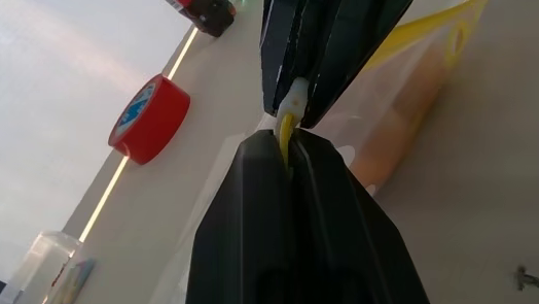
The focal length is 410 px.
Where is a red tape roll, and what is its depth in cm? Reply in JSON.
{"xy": [152, 117], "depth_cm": 48.2}
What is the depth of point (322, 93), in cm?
9.2
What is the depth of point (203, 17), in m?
0.597
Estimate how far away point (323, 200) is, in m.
0.066
